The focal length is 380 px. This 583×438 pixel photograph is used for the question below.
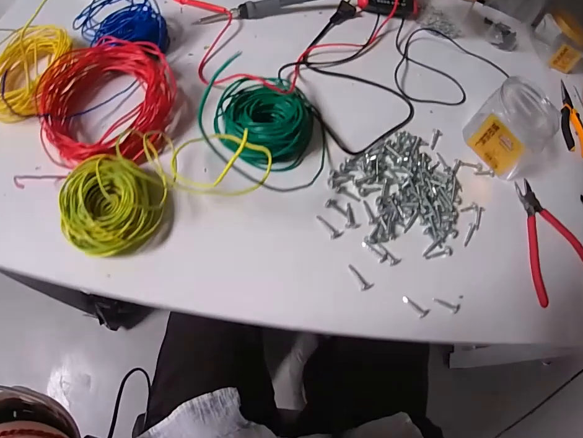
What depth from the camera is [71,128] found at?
13.81 inches

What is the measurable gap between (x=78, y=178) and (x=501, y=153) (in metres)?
0.43

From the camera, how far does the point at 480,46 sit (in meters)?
0.49

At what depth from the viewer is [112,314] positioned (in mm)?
840

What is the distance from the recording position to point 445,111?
42.4 cm

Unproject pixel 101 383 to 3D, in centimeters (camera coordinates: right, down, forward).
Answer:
(-50.5, 43.9, 85.7)

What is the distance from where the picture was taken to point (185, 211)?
13.19 inches

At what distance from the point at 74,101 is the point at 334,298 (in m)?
0.34

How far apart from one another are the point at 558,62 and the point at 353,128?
474 mm

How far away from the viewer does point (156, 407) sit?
43.8 cm

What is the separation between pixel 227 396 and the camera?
45.2 centimetres

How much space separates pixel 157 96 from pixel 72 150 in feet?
0.32

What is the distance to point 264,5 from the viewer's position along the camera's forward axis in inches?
16.98

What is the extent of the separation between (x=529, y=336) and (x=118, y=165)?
0.44 meters

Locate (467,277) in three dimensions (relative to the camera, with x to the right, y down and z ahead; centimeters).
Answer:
(17.6, 5.8, 34.7)

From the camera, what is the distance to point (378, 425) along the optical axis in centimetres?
43.9

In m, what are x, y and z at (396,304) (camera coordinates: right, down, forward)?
(0.095, 0.077, 0.326)
